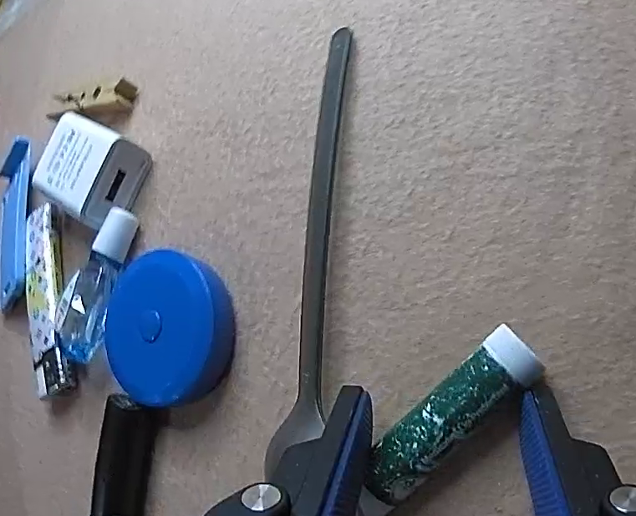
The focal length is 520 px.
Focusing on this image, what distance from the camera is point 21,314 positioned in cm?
21.6

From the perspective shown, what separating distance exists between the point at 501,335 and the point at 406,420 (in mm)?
30

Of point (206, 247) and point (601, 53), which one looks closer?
point (601, 53)

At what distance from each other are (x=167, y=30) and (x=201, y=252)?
0.115 metres

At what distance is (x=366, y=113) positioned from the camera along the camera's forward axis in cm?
15.8

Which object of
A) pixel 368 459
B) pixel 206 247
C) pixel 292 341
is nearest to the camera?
pixel 368 459

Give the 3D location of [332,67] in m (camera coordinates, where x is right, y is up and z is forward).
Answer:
(0.003, 0.064, 0.167)

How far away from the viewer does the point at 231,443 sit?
15.2cm

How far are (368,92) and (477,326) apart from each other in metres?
0.082

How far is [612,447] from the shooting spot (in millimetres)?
106

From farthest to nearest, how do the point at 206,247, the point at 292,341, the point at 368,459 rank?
1. the point at 206,247
2. the point at 292,341
3. the point at 368,459

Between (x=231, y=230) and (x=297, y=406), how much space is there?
2.40 inches

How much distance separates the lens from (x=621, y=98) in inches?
4.91

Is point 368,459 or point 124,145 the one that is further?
point 124,145

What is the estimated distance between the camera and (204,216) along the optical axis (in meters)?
0.176

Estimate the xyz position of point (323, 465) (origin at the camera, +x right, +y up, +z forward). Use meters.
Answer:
(0.000, -0.037, 0.088)

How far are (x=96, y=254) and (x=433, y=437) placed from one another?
0.134 m

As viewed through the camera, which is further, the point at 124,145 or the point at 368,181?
the point at 124,145

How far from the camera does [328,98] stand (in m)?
0.164

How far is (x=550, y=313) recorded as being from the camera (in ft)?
0.397

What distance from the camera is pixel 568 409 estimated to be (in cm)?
11.3

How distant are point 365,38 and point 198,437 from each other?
0.468 feet

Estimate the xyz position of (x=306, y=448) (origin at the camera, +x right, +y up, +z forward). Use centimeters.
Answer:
(-0.3, -3.7, 9.7)
